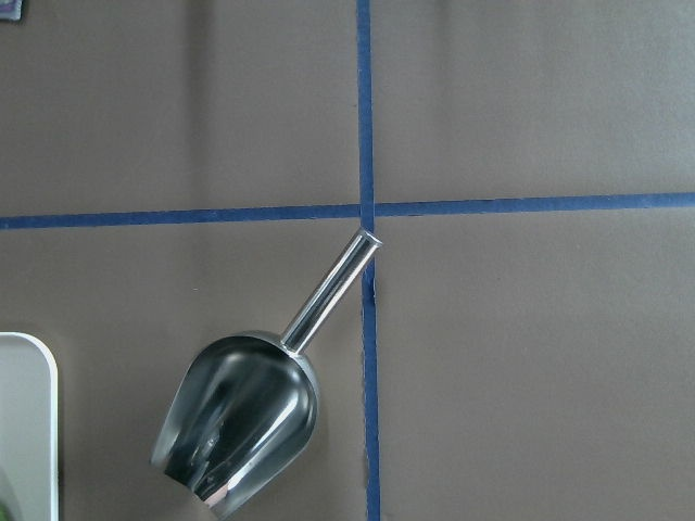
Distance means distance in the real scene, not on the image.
The spot at (340,293) from the spot at (321,91), distance? Roughly is fine.
16 centimeters
From this vantage point, how far off is the spot at (305,219)? Roughly is fine.
38 centimeters
Would you say the spot at (340,293) or the spot at (248,177) is farther from the camera?
the spot at (248,177)
In the actual world, the spot at (517,460) is how far from the spot at (239,504)? Roughly is fine.
21 centimeters
The spot at (239,504) — depth? Roughly is fine.
37 centimeters
How much distance separates the camera from the spot at (321,91)? Roughly is fine.
39 centimeters
Need depth of the spot at (517,460) from the camera. Roughly is fine.
37 centimeters
how far away is the spot at (248,177) from the spot at (305,219)
Roughly is fine.
6 centimeters
